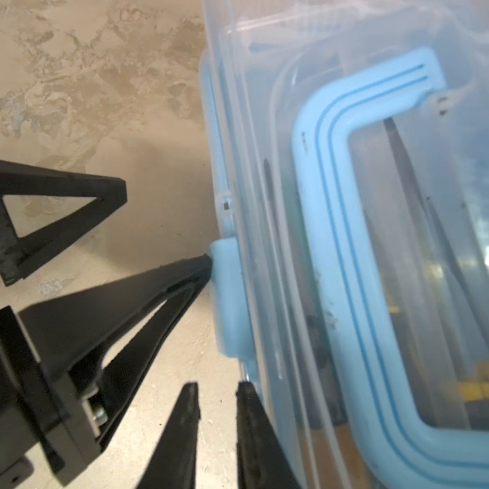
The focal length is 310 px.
the blue handle at (438, 467) horizontal side vs hand = right
the blue handle at (438, 467) vertical offset from gripper line, end-effector frame (inches) = 0.1 down
